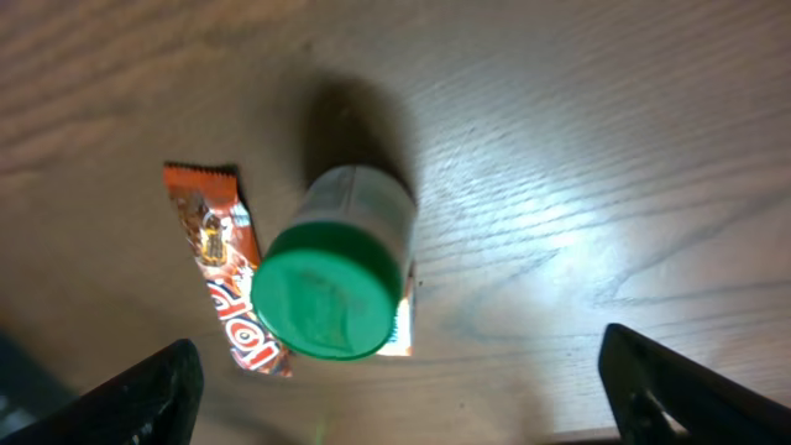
### Tapping the green lid on its right side as the camera sees it: will that move the green lid away from the small packet at column 202, row 187?
no

### Should a gripper that must stay clear of the green lid avoid moving left from the small packet at column 202, row 187, as seen by the camera?
no

### Turn the image a quarter turn anticlockwise: which of the green lid or the small packet at column 202, row 187 is then nearer the right-hand edge?
the green lid

### In a top-to-bottom list of what's in the photo, would the green lid be placed ahead of the small packet at column 202, row 187?
no

